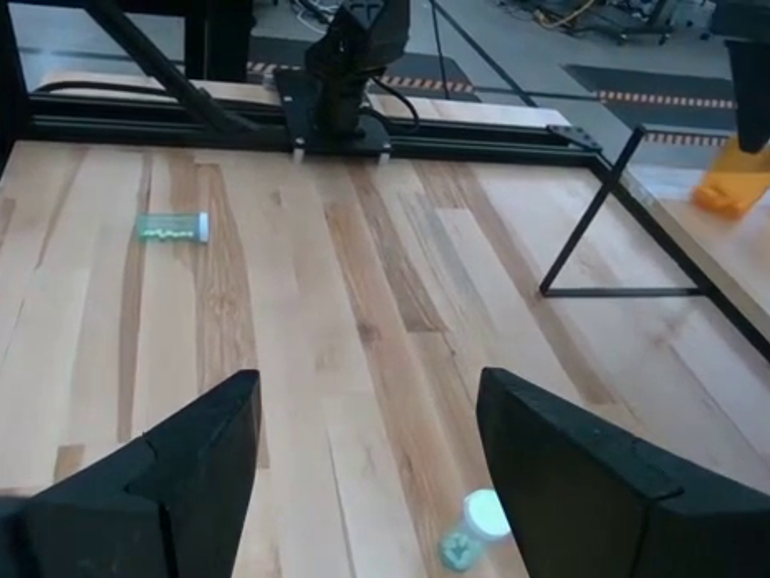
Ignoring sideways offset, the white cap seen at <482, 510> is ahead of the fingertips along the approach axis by fourteen centimetres.
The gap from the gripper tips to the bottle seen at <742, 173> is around forty-one centimetres.
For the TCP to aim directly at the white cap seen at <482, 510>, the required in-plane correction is eight centimetres to the right and fifteen centimetres down.
